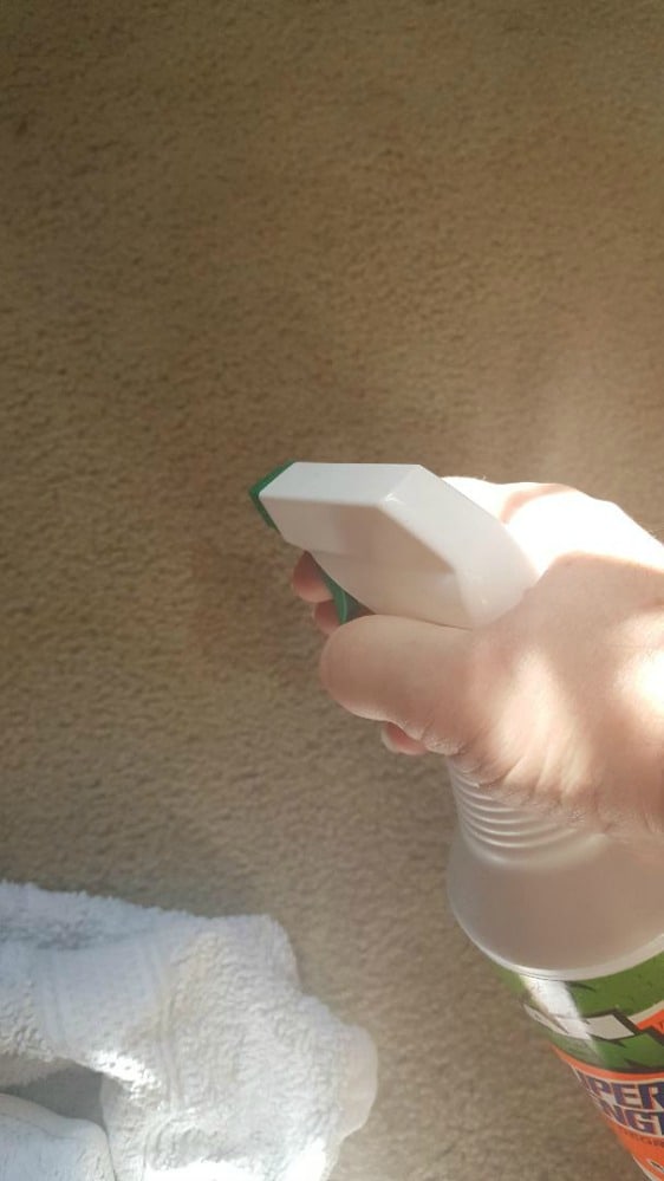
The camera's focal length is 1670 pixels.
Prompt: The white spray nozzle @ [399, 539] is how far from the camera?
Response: about 18.4 in

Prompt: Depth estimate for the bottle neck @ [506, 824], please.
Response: about 20.4 in

